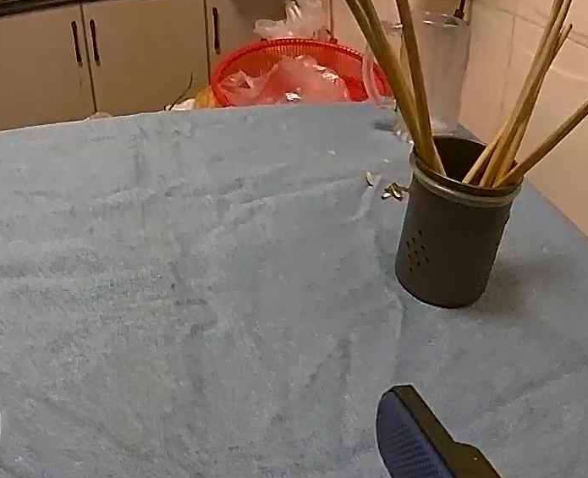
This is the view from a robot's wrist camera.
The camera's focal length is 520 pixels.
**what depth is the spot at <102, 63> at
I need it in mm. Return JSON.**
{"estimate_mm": 1428}

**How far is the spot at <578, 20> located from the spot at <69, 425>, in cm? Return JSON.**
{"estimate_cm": 67.4}

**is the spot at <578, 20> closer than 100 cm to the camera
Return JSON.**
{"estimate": true}

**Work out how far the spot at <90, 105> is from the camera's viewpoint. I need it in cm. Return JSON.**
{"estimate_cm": 149.0}

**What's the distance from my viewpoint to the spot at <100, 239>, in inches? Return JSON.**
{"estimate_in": 15.8}

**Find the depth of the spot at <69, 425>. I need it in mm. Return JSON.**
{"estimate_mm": 256}

